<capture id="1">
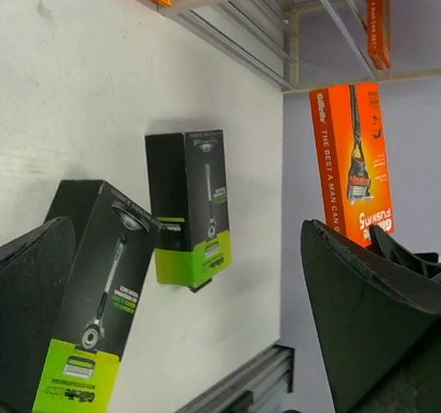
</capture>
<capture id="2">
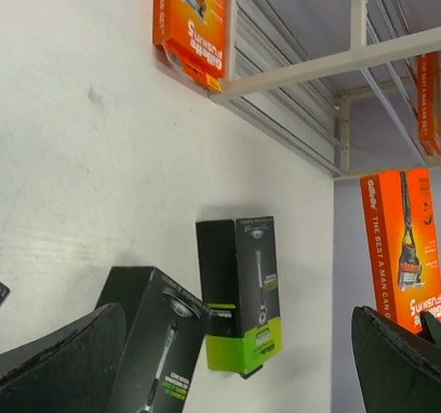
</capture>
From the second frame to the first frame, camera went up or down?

down

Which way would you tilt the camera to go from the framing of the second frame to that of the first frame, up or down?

down

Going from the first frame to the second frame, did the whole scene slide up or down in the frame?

down

